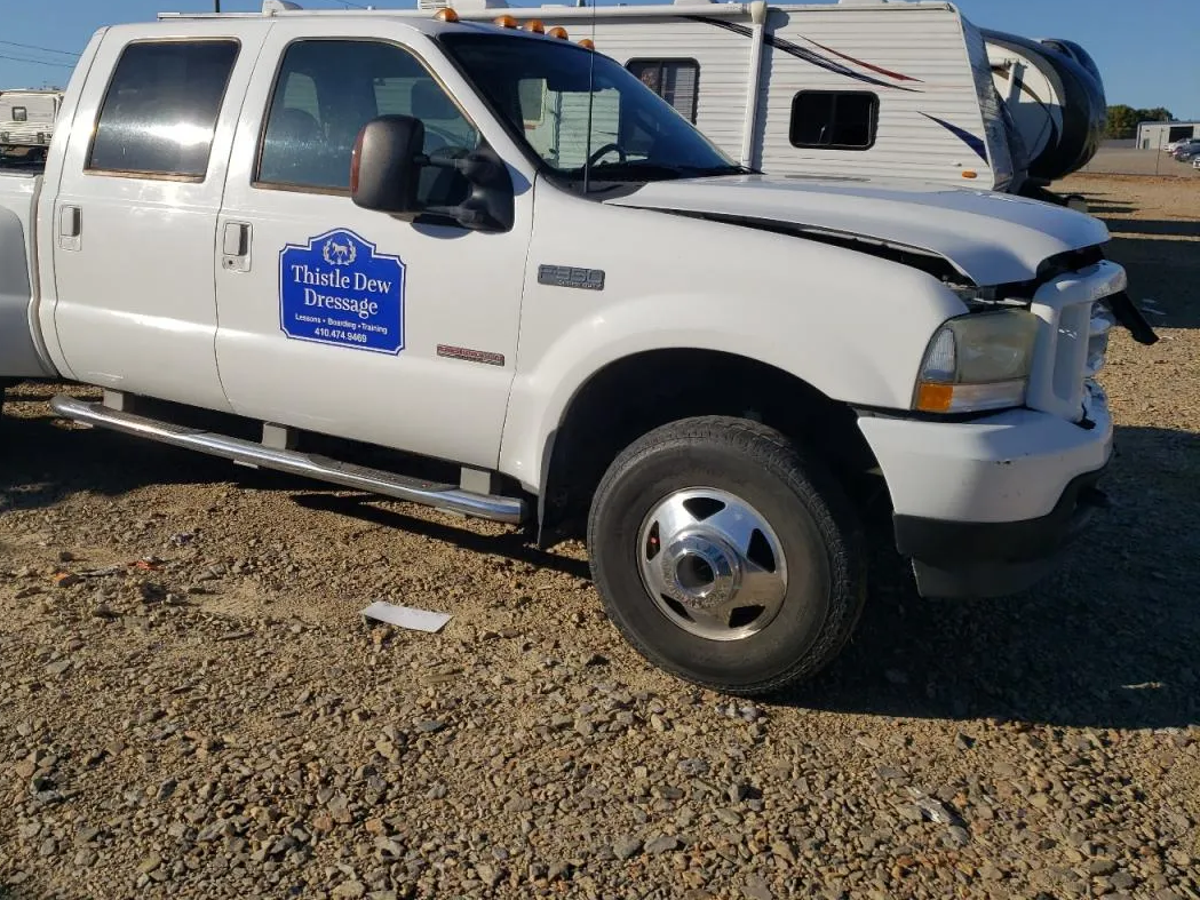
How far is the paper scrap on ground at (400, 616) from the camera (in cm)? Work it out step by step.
Endpoints: (361, 610), (446, 625)
Physical size ≈ 30.1 cm
Apparent size = √((446 - 361)² + (625 - 610)²) = 86 px
Focal length ≈ 1140 px
Distance = focal length · physical size / apparent size = 1140 · 30.1 / 86 = 399.0 cm
